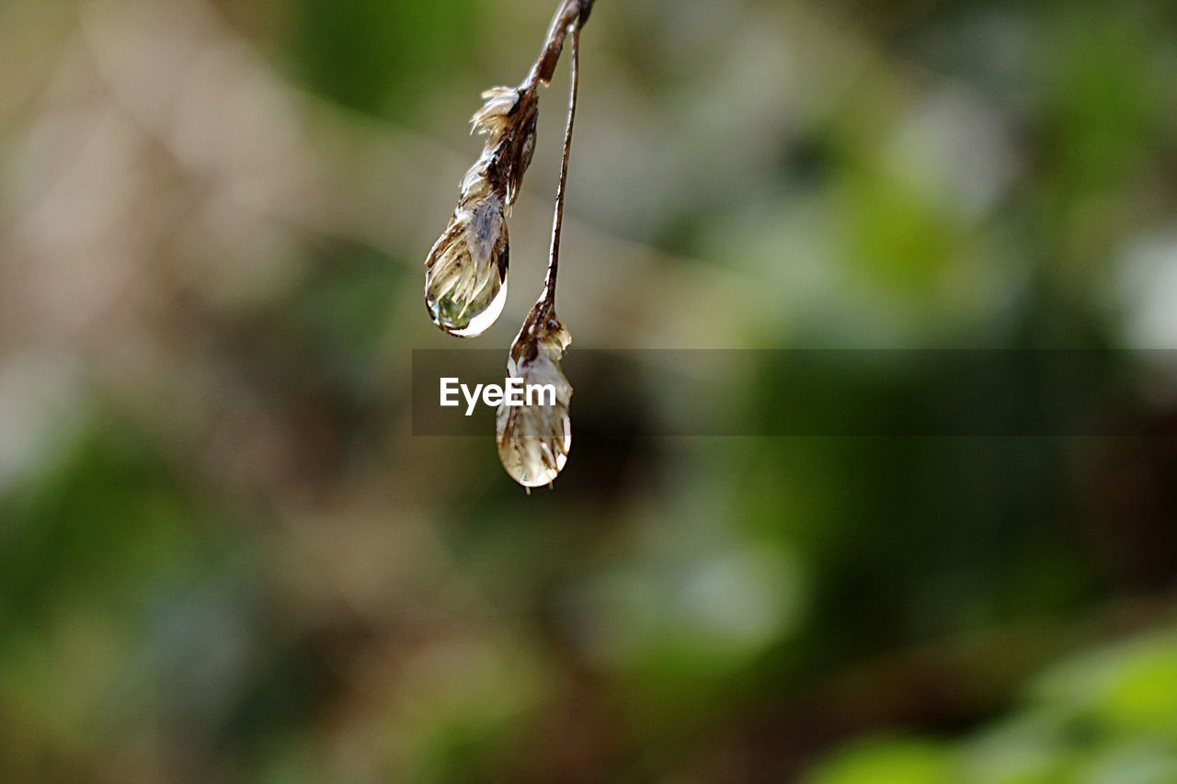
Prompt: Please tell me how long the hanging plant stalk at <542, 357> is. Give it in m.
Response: 0.025 m

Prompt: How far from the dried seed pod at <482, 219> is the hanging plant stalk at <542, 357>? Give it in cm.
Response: 0.8 cm

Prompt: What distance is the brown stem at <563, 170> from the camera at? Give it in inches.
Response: 4.1 in

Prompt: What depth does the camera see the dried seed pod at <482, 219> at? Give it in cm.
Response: 10.0 cm

